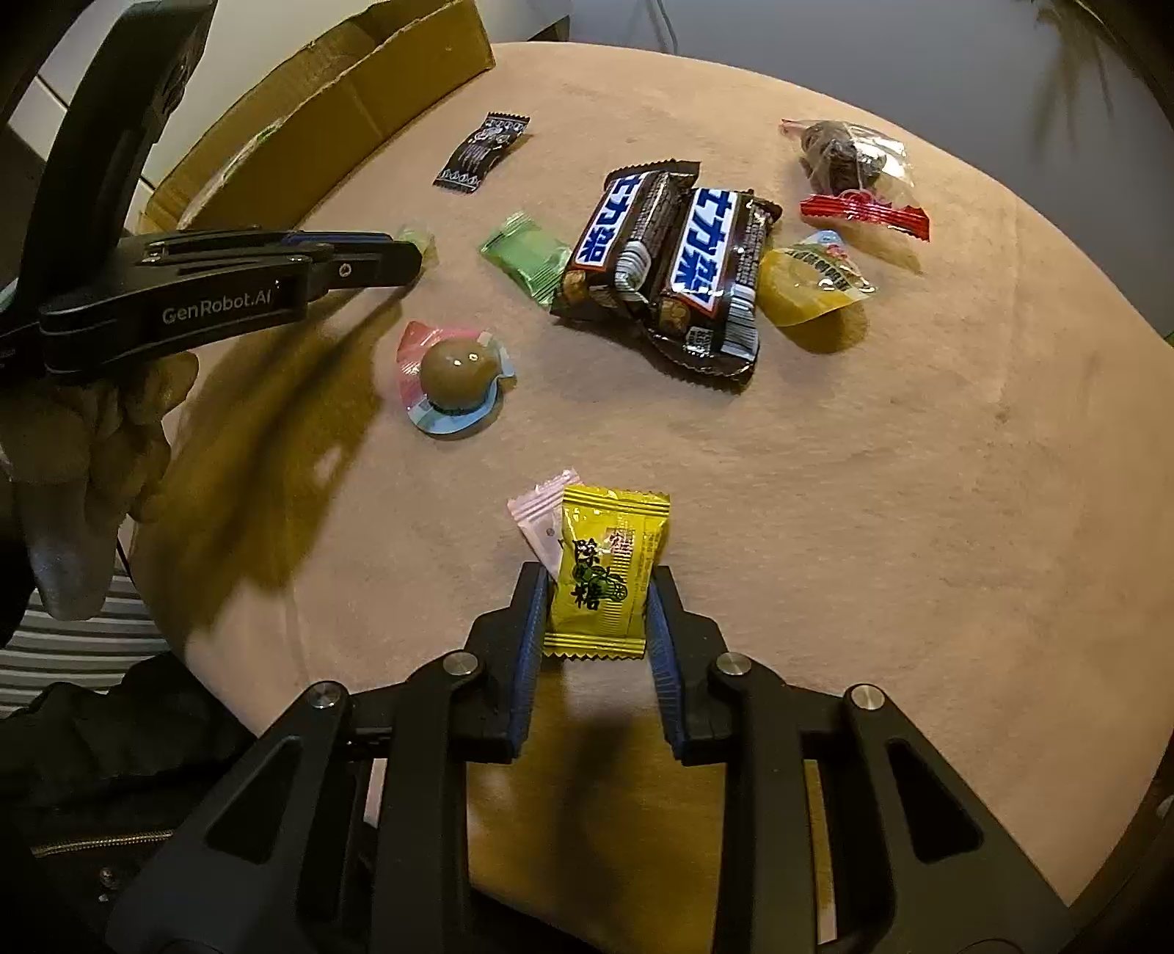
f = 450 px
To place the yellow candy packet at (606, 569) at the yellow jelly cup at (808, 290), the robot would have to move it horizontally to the right in the image.
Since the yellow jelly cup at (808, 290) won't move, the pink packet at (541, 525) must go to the right in the image to meet it.
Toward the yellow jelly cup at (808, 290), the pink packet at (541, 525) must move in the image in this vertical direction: up.
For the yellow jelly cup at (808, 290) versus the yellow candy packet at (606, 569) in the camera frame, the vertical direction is up.
